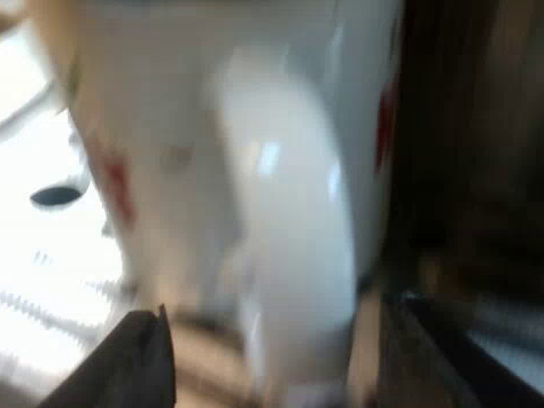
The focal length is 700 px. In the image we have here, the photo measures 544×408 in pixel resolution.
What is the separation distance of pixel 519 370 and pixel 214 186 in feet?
0.285

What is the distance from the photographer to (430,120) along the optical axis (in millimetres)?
207

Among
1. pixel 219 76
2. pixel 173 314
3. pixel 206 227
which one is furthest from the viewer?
pixel 173 314

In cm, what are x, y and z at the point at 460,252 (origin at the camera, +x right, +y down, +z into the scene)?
(5.3, 1.4, 20.0)

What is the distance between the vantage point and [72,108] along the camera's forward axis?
14.9 cm

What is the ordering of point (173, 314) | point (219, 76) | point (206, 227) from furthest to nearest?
point (173, 314), point (206, 227), point (219, 76)

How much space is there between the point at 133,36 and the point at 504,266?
124 mm

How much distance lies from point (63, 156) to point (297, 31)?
0.465 feet

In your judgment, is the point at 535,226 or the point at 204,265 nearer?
the point at 204,265

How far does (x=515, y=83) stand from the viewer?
0.187 m

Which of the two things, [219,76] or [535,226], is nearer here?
[219,76]

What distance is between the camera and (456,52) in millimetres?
187

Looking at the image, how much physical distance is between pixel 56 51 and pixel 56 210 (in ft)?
0.307

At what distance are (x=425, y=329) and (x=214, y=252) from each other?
0.073 m

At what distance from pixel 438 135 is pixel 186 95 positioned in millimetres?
101

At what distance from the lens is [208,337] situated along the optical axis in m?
0.181

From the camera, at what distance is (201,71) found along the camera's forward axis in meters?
0.128

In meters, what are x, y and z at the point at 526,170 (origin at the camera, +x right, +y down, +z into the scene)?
(0.074, -0.010, 0.205)

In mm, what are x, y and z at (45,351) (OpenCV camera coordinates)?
(-58, 38, 182)

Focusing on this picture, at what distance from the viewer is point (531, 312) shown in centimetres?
18.4

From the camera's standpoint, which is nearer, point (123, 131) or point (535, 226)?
point (123, 131)

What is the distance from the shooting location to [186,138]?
0.462 ft

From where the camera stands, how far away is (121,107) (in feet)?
0.456
